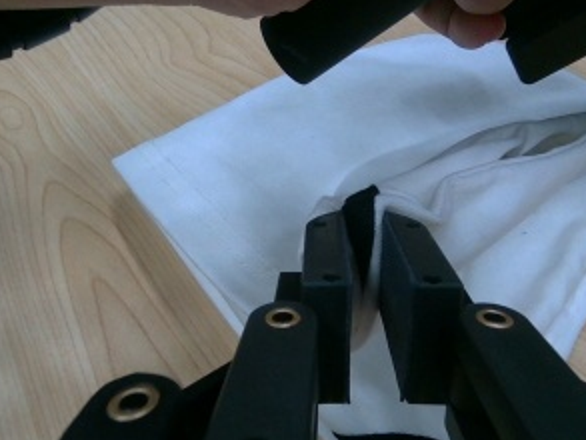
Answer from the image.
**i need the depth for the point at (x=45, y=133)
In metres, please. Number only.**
0.240

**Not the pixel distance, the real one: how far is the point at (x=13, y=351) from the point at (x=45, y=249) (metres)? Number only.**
0.045

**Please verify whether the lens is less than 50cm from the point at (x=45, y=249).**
Yes.

